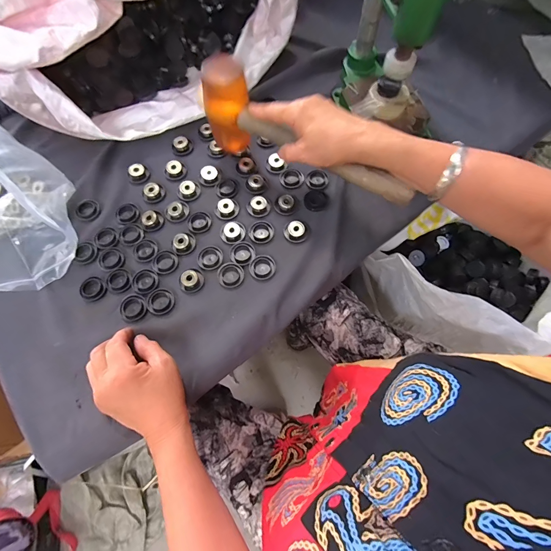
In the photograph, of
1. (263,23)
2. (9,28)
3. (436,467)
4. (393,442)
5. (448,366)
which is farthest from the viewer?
(263,23)

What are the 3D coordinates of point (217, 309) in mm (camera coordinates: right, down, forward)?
(-74, 44, 403)

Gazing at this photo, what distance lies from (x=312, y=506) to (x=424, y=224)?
47.8cm

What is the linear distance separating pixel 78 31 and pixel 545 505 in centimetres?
61.8

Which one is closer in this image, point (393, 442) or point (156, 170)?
point (393, 442)

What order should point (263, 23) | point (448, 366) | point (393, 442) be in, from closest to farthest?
1. point (393, 442)
2. point (448, 366)
3. point (263, 23)

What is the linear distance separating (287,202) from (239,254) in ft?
0.330

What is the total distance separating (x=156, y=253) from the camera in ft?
1.411

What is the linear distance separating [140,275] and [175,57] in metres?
0.430

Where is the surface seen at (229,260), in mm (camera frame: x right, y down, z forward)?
(-62, -20, 423)

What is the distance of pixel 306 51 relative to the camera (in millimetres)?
566

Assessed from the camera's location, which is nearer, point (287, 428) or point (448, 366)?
point (448, 366)

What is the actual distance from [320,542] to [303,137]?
0.371 meters

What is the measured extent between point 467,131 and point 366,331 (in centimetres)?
36.9

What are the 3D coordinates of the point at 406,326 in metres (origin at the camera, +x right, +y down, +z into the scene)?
(0.241, 0.095, 0.581)

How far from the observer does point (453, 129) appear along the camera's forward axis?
20.38 inches

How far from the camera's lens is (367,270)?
62.4cm

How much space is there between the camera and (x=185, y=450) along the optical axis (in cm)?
32.1

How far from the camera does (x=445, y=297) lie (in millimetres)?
445

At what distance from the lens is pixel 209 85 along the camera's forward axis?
1.245ft

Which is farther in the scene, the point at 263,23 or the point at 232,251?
the point at 263,23

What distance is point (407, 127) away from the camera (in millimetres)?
463

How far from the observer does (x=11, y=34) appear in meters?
0.384
